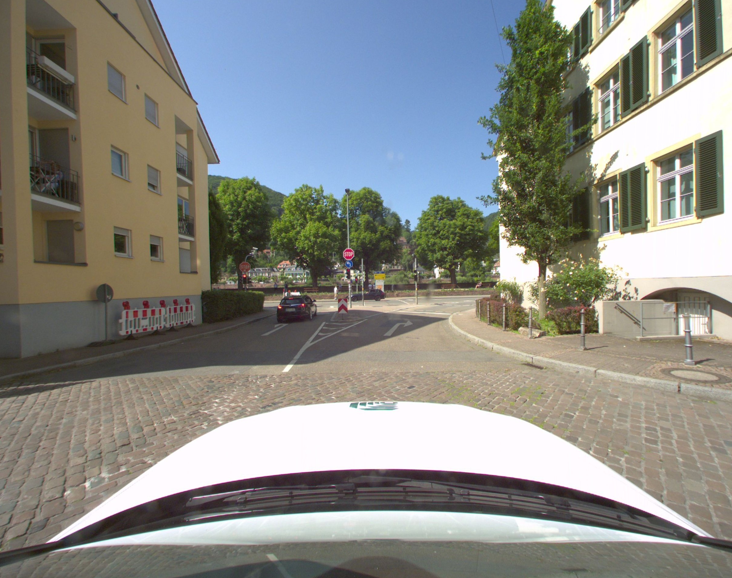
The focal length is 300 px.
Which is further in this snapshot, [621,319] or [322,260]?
[322,260]

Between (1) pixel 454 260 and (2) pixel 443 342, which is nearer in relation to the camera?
(2) pixel 443 342

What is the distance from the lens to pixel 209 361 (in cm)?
704

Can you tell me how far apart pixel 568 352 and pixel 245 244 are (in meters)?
40.6

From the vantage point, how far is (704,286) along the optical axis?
23.1 feet

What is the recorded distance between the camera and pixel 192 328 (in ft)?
43.7

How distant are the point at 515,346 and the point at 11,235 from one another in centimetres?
1276

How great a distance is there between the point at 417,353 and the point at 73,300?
33.1 feet

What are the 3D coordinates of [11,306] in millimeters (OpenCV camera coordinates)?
(-8933, 436, 7551)

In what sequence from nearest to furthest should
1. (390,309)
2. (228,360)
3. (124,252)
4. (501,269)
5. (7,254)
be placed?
(228,360) < (7,254) < (124,252) < (501,269) < (390,309)

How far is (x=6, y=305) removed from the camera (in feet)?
24.8

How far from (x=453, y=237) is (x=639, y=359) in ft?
130

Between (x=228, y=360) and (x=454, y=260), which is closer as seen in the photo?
(x=228, y=360)

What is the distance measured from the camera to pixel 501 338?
8.31 meters

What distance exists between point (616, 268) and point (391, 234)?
34.6 metres

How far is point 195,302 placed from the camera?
48.7ft

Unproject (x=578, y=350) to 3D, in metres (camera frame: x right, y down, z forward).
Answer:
(4.64, 1.32, 6.39)

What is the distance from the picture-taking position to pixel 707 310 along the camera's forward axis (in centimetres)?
726

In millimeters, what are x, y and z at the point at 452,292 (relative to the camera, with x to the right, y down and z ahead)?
(11812, 444, 40126)

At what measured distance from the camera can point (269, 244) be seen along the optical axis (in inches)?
1641

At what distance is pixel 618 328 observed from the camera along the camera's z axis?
8.23 meters

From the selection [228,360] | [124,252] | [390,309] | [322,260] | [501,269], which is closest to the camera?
[228,360]

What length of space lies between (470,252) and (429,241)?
6.64 meters
